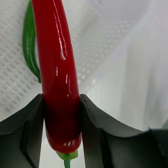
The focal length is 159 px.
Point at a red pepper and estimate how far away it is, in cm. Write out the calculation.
Pixel: (55, 61)
Endpoints: (40, 70), (74, 65)
Size in pixels = √((74 - 40)² + (70 - 65)²) = 34 px
True size ≈ 2.8 cm
Distance = focal length × true size / size in pixels = 159 × 2.8 / 34 = 13.1 cm
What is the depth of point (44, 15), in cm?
12.2
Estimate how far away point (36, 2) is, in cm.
12.4
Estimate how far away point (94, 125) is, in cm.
7.8
